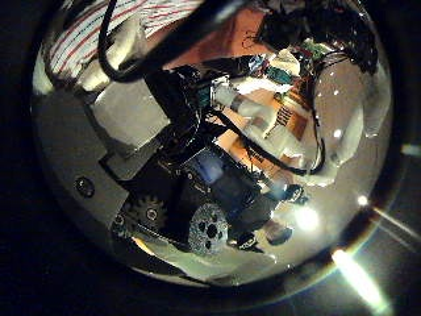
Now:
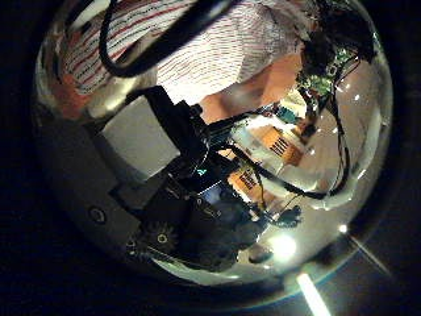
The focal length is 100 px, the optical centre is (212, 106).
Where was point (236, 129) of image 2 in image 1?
[218, 88]
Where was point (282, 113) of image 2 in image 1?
[274, 75]
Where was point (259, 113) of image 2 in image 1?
[248, 75]
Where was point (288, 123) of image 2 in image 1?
[283, 84]
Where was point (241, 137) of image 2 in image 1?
[223, 95]
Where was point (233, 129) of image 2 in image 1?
[216, 89]
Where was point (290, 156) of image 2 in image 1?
[294, 125]
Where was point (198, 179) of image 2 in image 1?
[185, 149]
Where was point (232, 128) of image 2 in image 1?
[211, 87]
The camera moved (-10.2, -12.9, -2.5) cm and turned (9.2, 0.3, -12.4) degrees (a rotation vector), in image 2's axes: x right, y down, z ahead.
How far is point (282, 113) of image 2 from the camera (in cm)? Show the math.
Same point in image 1: (274, 75)
Lens distortion: too large to triangulate
Depth by eye ≈ 112.9 cm
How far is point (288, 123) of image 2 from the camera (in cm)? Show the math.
Same point in image 1: (283, 84)
Lens distortion: too large to triangulate
Depth by eye ≈ 108.5 cm
